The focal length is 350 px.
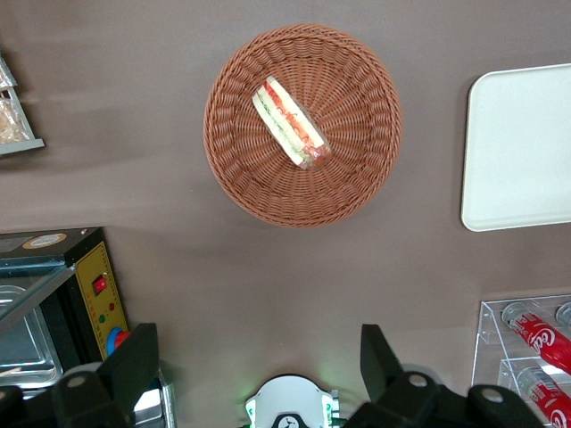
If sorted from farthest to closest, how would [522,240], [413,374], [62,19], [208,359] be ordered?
1. [208,359]
2. [522,240]
3. [62,19]
4. [413,374]

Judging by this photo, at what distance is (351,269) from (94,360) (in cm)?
46.5

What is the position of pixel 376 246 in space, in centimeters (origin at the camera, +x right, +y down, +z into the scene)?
(16.3, 5.1, 63.3)

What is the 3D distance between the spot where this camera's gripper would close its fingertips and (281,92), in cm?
39.1

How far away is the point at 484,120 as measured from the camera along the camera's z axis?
55.9 centimetres

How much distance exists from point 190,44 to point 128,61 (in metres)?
0.099

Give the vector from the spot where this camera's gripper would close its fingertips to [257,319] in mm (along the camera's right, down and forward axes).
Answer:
(-48, 147, 520)

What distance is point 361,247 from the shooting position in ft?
2.079

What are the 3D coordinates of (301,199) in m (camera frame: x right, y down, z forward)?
(0.022, -0.033, 0.583)

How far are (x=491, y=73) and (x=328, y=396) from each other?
67.1cm

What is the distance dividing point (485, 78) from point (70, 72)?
645 millimetres

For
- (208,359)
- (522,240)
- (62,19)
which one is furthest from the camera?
(208,359)

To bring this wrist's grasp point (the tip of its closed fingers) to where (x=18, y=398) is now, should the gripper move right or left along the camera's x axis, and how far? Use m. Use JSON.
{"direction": "left", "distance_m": 0.067}

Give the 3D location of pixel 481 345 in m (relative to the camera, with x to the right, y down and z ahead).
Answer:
(0.398, 0.261, 0.708)

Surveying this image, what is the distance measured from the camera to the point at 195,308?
674 mm

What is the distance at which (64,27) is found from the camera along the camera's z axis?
20.09 inches

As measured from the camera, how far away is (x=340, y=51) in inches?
18.98

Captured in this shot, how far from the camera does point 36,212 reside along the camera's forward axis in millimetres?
605

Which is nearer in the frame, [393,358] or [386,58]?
[393,358]

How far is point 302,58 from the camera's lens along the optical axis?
0.514m

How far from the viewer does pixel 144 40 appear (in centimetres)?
51.7

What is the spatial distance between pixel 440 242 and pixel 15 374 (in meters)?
0.750

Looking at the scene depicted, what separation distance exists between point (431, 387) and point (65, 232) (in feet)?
2.132

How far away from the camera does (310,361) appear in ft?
2.358

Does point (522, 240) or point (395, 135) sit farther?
point (522, 240)

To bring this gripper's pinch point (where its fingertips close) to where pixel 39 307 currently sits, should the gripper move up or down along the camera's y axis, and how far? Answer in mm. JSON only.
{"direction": "down", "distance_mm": 79}

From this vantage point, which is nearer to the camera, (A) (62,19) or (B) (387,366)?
(B) (387,366)
